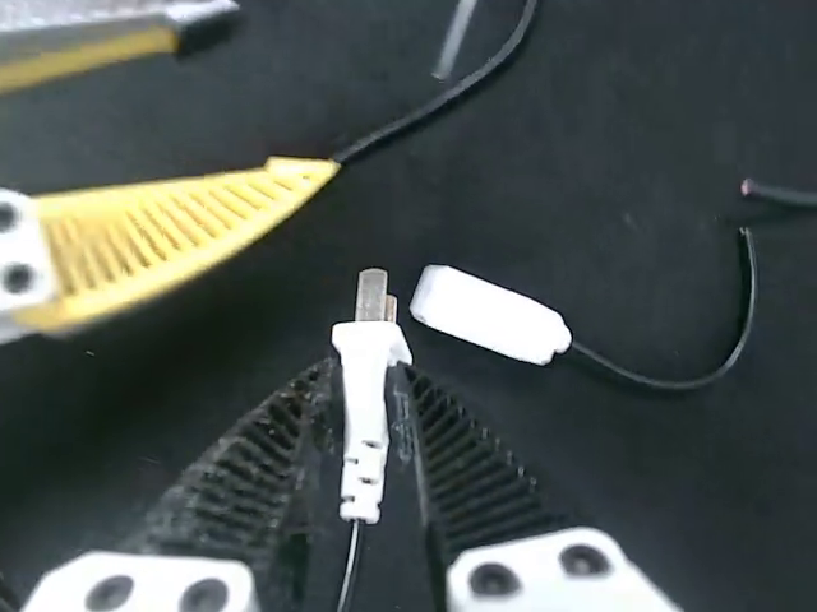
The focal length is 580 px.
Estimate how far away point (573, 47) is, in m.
0.220
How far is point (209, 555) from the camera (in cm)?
8.0
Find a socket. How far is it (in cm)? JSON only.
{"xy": [492, 315], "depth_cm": 19.3}
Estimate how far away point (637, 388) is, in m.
0.228
